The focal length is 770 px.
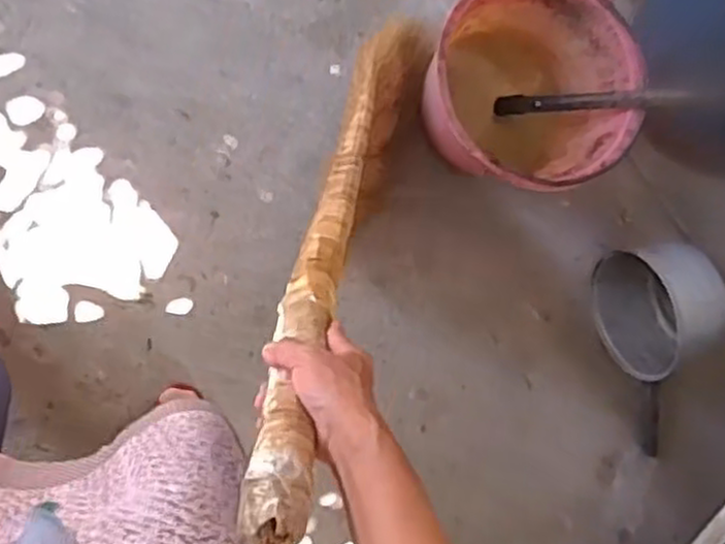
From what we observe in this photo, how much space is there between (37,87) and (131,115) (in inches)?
5.31

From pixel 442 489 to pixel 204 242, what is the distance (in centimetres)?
53.0

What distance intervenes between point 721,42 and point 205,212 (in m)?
0.758

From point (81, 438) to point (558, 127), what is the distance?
836mm

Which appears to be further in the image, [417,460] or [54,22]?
[417,460]

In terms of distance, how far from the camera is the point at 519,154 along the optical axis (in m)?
1.208

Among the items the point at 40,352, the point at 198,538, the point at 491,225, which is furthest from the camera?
the point at 491,225

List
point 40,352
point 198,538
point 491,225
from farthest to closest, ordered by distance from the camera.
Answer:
point 491,225 → point 40,352 → point 198,538

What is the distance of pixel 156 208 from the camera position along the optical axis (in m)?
1.124

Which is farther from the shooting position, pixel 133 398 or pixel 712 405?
pixel 712 405

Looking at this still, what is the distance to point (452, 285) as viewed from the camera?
120.7 centimetres

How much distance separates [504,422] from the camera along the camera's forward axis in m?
1.236

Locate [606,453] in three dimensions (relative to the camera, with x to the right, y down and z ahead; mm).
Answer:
(393, 292, 1260)

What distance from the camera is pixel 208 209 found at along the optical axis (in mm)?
1136

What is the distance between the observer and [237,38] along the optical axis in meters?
1.139

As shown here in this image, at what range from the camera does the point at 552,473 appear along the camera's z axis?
1262mm

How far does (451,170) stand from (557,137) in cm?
17.0

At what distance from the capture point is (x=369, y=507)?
0.463 meters

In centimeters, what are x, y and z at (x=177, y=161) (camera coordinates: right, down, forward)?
(-27.0, -16.2, 112.6)

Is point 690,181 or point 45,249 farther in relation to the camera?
point 690,181

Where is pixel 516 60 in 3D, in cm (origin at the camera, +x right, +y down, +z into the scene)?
(23.8, -32.8, 119.9)

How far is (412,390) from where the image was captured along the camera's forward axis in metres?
1.193

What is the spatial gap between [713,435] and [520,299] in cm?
38.5
